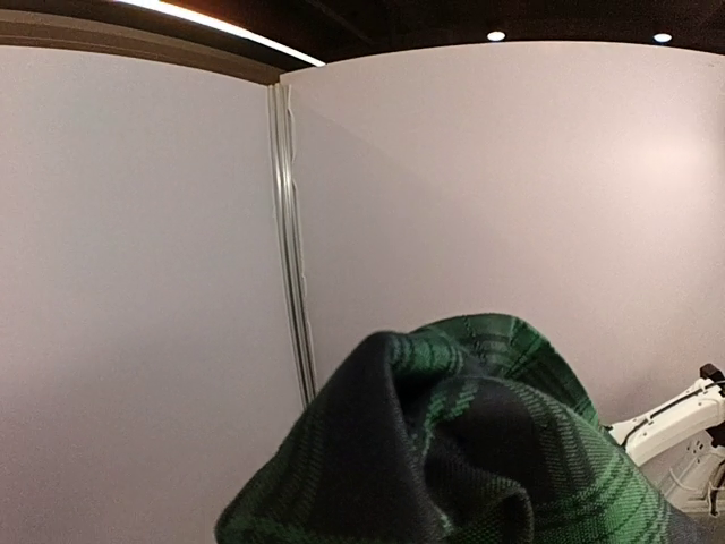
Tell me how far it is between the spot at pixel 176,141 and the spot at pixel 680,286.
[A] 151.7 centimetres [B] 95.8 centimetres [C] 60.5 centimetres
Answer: [B] 95.8 centimetres
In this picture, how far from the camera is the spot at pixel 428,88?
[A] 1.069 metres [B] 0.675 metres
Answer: [B] 0.675 metres
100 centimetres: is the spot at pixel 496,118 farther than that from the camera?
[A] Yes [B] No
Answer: [B] No
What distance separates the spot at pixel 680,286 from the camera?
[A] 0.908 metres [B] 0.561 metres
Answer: [B] 0.561 metres
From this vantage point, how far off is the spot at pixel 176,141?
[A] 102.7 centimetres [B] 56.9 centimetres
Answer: [B] 56.9 centimetres
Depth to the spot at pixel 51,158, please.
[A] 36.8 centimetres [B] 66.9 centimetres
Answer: [A] 36.8 centimetres
